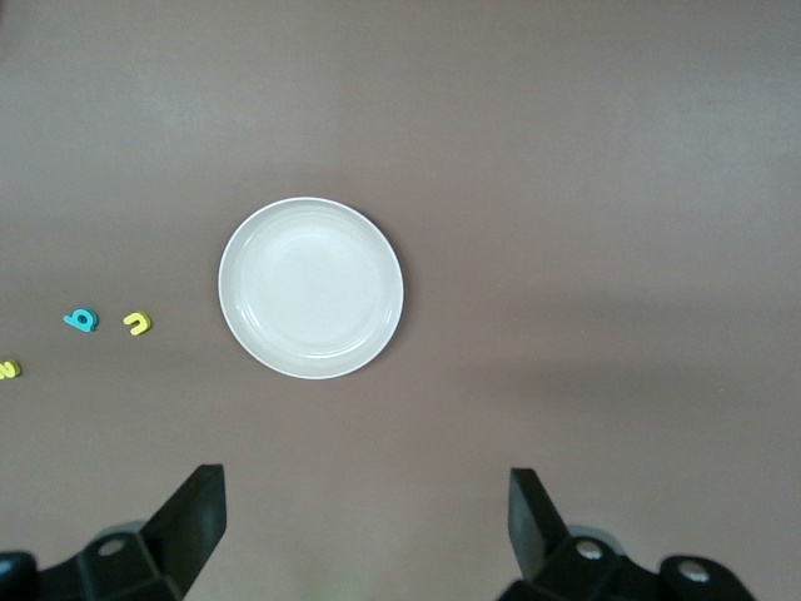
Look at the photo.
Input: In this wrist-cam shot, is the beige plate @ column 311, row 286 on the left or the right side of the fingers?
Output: left
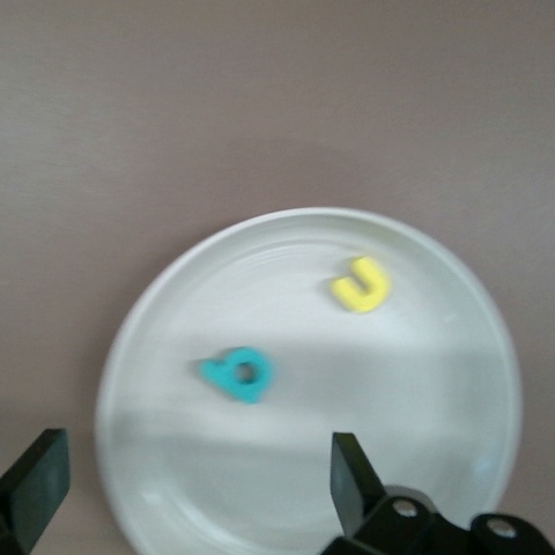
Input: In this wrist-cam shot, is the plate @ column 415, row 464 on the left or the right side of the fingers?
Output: right
